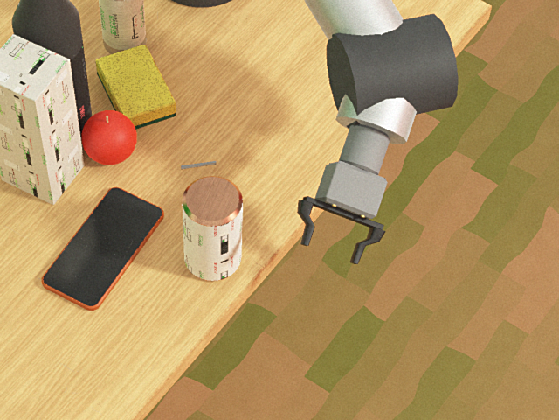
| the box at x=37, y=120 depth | 146 cm |
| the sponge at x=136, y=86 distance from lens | 166 cm |
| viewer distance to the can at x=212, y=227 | 144 cm |
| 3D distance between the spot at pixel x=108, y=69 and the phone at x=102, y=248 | 25 cm |
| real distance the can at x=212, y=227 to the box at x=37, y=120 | 22 cm |
